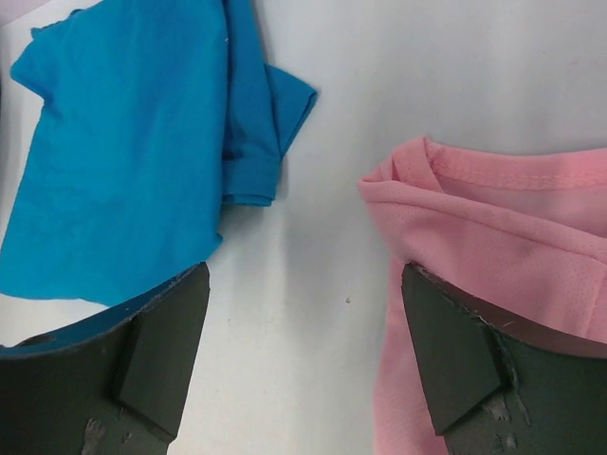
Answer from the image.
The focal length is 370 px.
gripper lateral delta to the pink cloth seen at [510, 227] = 77 millimeters to the right
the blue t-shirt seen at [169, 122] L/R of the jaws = Left
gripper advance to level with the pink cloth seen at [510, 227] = 6 millimeters
